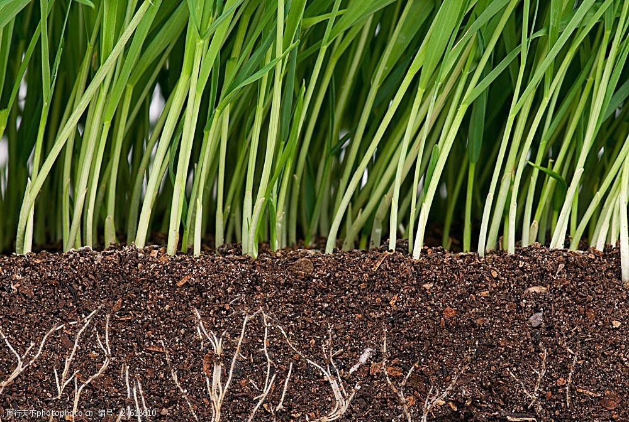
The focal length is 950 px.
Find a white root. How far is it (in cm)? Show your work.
Position in the image: (70, 357)
Edge pixels: (55, 397), (99, 306)
Apparent span = sqrt((99 - 55)**2 + (397 - 306)**2) = 101 px
Actual span ~ 2.5 cm
Distance = focal length * actual span / apparent span = 950 * 2.5 / 101 = 23.5 cm
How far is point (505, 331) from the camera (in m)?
0.237
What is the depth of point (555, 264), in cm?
23.9
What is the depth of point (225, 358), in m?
0.235
